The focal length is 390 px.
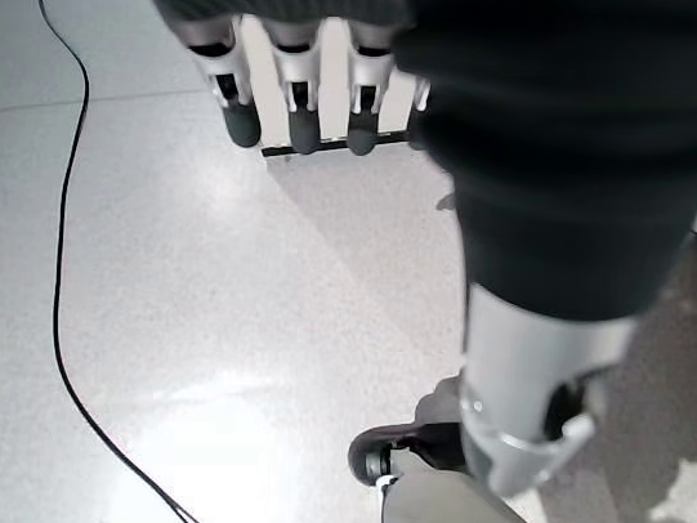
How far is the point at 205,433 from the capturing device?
18.63 inches

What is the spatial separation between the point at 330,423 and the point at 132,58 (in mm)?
692

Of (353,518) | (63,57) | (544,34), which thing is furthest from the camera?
(63,57)

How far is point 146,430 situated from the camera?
0.475m

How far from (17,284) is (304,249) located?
0.406 meters

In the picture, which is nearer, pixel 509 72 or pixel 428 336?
pixel 509 72

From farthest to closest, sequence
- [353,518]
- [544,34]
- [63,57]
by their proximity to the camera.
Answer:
[63,57]
[353,518]
[544,34]

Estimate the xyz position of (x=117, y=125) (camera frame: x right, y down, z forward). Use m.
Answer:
(-0.376, -0.220, 0.648)

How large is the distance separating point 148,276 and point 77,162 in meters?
0.237

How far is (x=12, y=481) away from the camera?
0.452m

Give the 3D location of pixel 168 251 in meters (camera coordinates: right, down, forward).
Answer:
(-0.260, -0.014, 0.564)

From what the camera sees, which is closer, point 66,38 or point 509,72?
point 509,72

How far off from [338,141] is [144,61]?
1.267ft

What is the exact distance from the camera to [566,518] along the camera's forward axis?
41.9 centimetres

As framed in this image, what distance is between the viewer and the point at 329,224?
579 millimetres

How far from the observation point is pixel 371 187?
60.2 cm

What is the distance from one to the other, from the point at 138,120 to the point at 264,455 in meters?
0.556

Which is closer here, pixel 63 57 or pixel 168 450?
pixel 168 450

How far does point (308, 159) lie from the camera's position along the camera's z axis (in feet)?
2.042

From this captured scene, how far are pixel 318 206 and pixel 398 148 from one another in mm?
155

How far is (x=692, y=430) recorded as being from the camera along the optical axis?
0.448m

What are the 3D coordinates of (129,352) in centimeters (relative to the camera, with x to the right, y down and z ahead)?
(-29.0, 12.1, 51.1)

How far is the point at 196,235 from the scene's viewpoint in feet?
1.881
